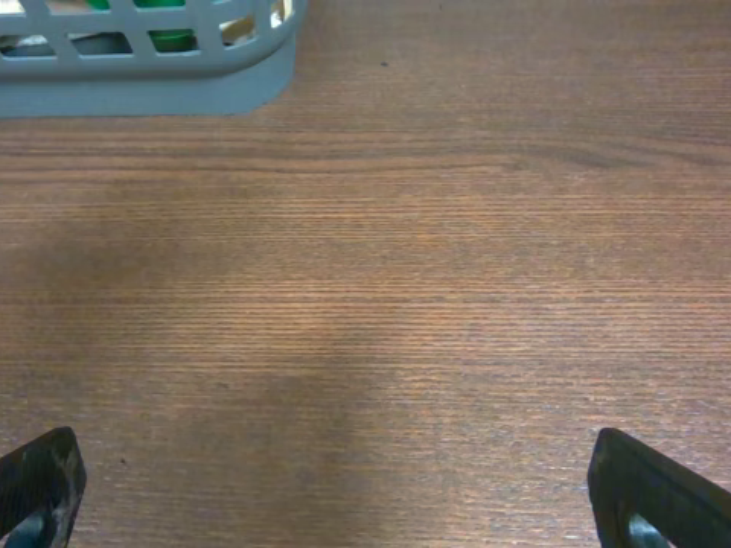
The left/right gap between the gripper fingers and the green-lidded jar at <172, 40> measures 8.2 cm to the left.
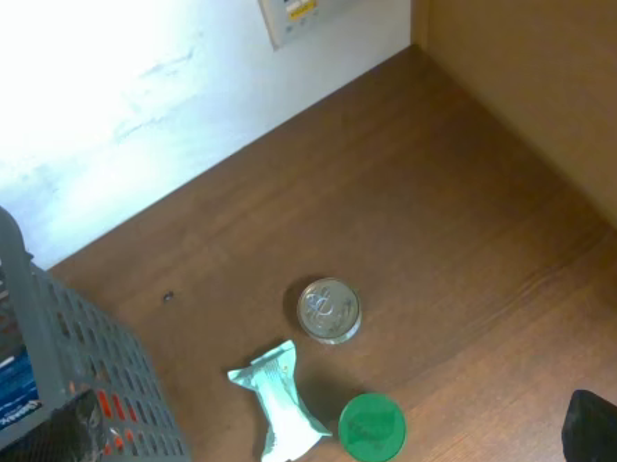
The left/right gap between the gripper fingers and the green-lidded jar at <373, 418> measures 3.4 cm to the right.
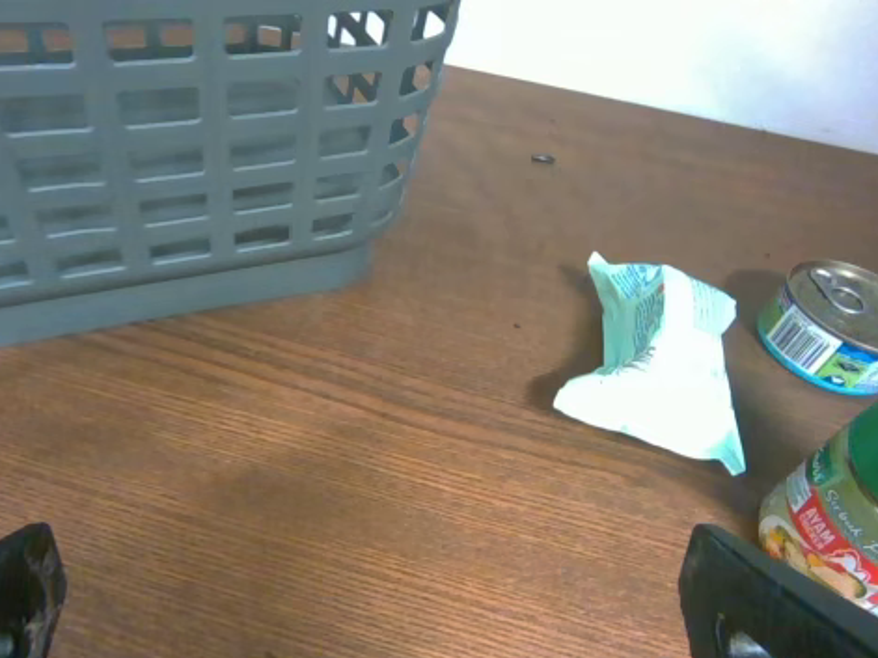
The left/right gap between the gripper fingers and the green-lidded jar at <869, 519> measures 16.6 cm to the right.
